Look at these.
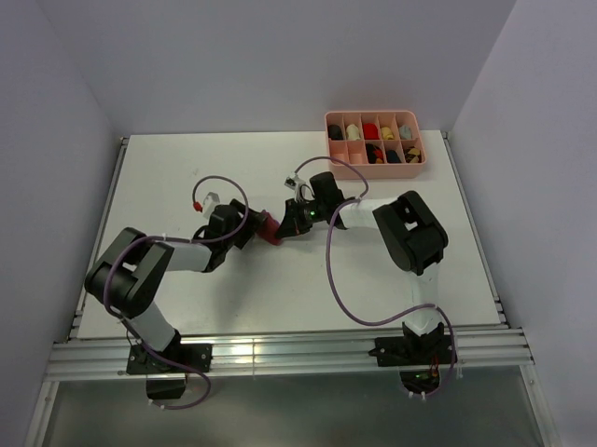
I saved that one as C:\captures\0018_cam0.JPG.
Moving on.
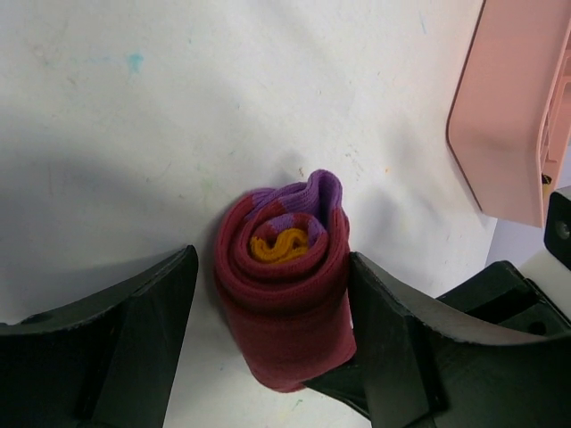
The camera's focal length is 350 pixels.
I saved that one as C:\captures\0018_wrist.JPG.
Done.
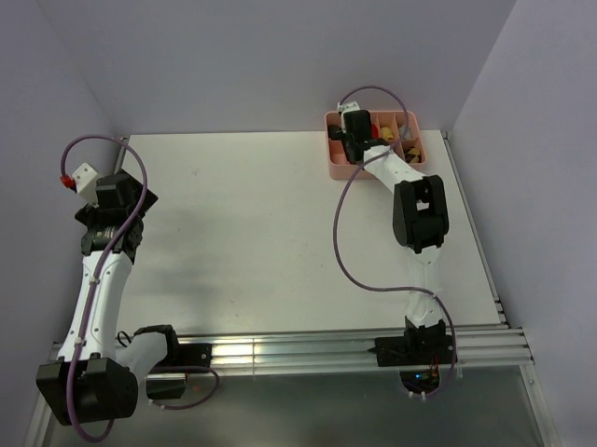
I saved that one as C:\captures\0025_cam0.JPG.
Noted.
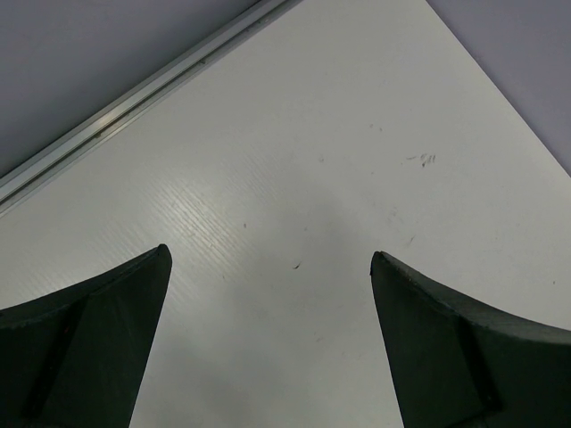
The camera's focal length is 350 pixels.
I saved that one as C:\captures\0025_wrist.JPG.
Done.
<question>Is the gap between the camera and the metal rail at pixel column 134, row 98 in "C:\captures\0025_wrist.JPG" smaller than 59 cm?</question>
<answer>Yes.</answer>
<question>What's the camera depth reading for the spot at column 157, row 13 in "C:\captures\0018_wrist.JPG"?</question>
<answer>12.4 cm.</answer>
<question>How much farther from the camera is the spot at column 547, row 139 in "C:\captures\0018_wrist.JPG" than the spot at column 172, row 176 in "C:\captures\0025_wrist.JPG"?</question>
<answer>18.0 cm.</answer>
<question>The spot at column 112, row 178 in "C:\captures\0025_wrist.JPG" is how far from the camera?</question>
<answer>33.3 cm.</answer>
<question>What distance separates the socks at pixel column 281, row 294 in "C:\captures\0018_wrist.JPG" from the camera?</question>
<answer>13.6 cm.</answer>
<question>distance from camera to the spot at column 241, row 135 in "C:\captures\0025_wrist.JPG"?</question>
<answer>37.3 cm.</answer>
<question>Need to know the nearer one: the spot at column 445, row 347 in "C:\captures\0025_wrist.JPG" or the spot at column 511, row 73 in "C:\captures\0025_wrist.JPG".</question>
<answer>The spot at column 445, row 347 in "C:\captures\0025_wrist.JPG".</answer>
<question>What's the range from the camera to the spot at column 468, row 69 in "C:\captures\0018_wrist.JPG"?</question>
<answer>35.8 cm.</answer>
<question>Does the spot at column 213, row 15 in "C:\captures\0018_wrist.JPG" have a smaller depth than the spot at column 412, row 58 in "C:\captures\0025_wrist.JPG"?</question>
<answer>Yes.</answer>
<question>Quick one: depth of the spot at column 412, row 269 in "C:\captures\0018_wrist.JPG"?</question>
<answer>36.4 cm.</answer>
